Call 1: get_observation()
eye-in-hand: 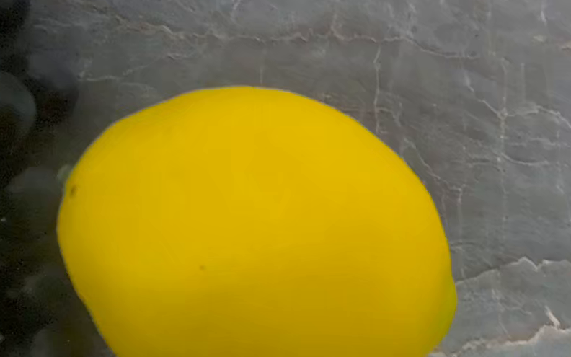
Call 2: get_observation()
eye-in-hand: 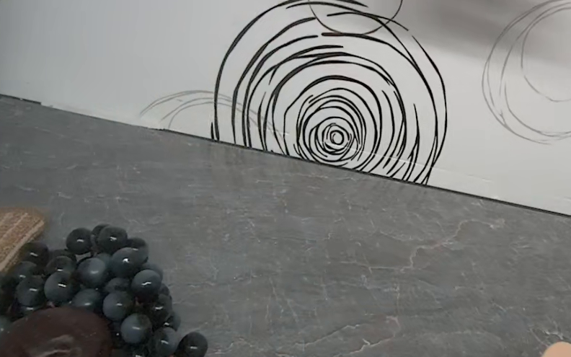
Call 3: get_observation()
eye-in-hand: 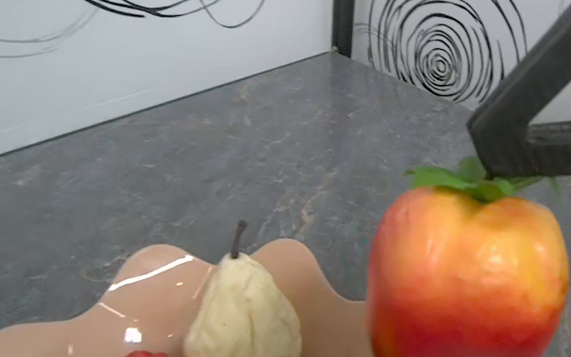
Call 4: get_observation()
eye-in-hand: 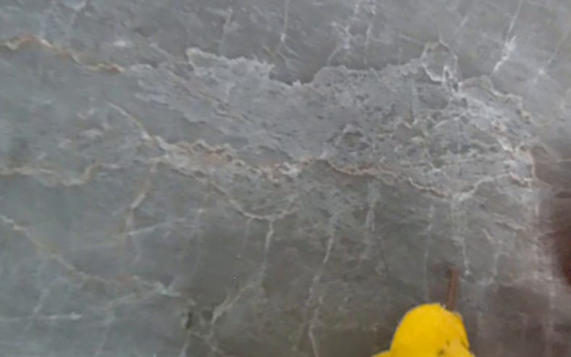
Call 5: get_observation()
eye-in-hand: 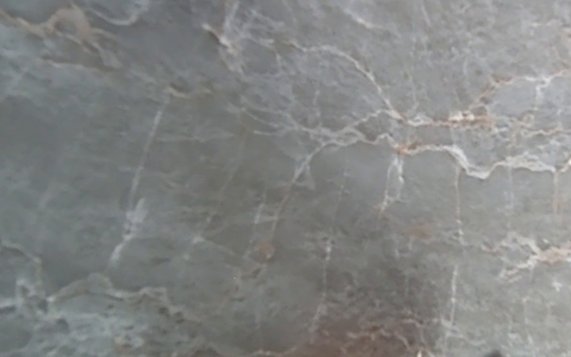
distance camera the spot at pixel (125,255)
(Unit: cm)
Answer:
10.3 cm
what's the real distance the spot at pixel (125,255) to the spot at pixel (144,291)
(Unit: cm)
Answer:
0.7 cm
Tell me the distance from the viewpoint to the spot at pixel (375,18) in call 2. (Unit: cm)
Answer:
59.4 cm
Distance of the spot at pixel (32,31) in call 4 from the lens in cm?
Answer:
12.2 cm
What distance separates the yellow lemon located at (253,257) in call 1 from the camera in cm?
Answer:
9.4 cm
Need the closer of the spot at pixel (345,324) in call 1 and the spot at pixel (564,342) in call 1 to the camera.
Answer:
the spot at pixel (345,324) in call 1
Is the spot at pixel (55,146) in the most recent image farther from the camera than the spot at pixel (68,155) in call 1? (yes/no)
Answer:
no
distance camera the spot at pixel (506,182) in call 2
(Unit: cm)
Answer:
67.1 cm
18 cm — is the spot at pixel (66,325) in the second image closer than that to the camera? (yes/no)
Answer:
no
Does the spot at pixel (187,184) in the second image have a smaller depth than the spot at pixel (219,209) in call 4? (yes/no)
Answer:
no
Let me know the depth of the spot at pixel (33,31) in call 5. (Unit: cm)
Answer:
10.0 cm
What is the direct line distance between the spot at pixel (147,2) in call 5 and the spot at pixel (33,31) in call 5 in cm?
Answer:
2.0 cm
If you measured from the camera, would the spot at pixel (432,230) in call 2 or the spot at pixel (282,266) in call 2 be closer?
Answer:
the spot at pixel (282,266) in call 2
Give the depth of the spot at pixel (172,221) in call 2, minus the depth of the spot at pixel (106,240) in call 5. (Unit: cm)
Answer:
39.4 cm
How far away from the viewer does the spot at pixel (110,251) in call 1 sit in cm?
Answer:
9.8 cm
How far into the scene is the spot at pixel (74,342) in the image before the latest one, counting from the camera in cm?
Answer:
11.9 cm
